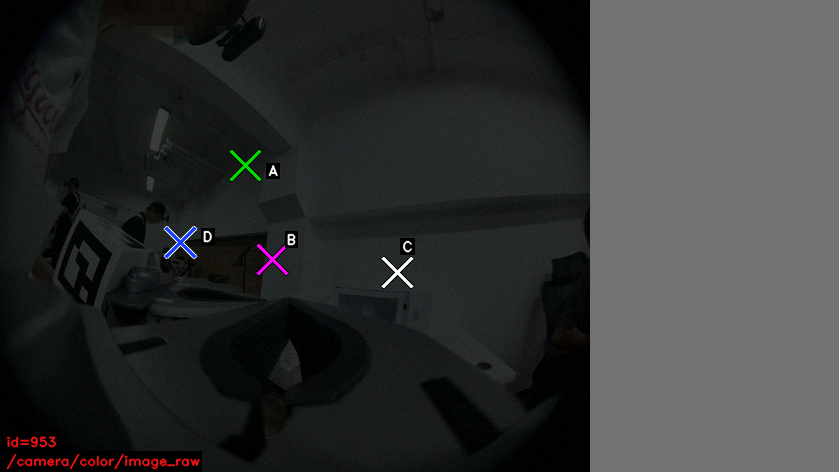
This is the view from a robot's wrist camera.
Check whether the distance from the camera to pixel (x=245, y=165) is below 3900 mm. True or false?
True.
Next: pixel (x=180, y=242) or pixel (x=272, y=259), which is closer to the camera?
Pixel (x=272, y=259).
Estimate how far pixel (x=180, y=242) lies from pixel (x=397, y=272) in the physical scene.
5855 mm.
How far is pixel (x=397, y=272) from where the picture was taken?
757 mm.
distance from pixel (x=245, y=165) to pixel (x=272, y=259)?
1751 mm.
